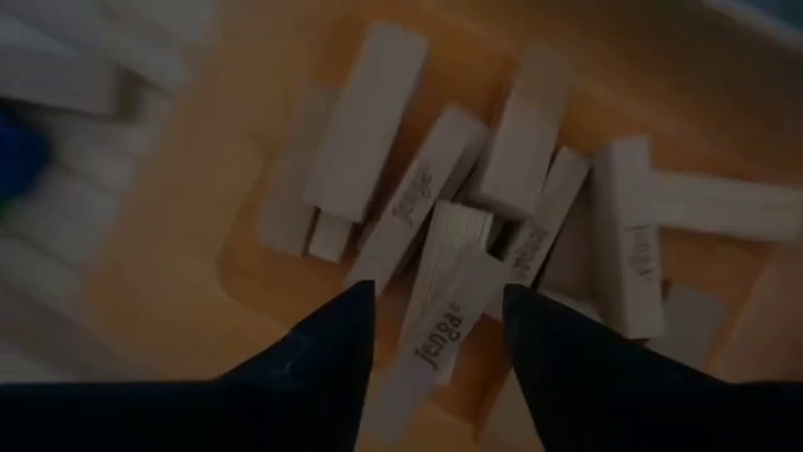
- Suppose an object were set at the exact midpoint of the wooden block located at x=383, y=80 and the small blue square plastic brick located at x=23, y=143. Would it show up right of the wooden block located at x=383, y=80 in the image? Answer in JSON.
- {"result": "no"}
- Suppose the picture is spun 180°: on which side of the small blue square plastic brick located at x=23, y=143 does the wooden block located at x=383, y=80 land, left or right? Answer in JSON.
- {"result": "left"}
